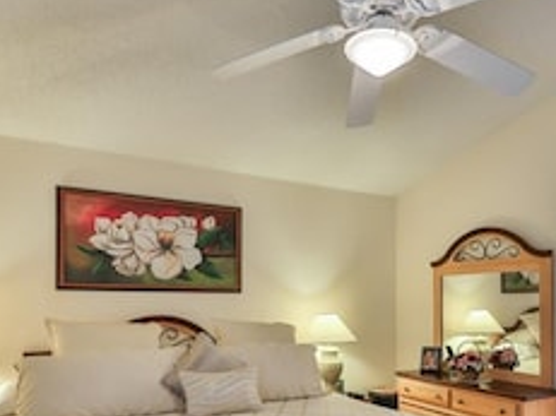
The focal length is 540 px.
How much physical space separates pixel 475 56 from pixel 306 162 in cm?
212

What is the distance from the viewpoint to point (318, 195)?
4606mm

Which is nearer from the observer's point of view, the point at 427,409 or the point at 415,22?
the point at 415,22

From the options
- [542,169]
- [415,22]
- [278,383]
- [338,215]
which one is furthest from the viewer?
[338,215]

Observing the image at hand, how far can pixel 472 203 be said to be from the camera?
4.20m

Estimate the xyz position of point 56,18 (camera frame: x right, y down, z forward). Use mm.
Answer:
(-923, -765, 2588)

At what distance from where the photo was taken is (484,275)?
3998 millimetres

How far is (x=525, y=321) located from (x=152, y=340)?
259 centimetres

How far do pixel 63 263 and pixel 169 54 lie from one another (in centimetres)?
154

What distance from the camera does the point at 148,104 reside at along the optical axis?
11.0 feet

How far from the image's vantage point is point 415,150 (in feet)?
13.8

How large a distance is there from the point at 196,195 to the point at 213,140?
494 millimetres

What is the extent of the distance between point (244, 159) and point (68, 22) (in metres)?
1.67

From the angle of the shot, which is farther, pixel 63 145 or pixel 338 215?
pixel 338 215

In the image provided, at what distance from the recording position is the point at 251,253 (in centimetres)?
422

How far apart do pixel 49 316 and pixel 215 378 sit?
1.30 meters

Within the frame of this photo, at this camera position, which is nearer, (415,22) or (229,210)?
(415,22)

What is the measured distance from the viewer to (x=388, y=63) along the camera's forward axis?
210 centimetres

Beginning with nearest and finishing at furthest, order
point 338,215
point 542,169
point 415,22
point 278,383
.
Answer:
1. point 415,22
2. point 278,383
3. point 542,169
4. point 338,215

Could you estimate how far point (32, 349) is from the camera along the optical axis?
3.40 m

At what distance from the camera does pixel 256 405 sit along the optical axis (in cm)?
280

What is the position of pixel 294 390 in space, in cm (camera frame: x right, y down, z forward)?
(12, 113, 310)

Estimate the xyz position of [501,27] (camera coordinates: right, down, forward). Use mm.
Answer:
(1201, -908, 2930)
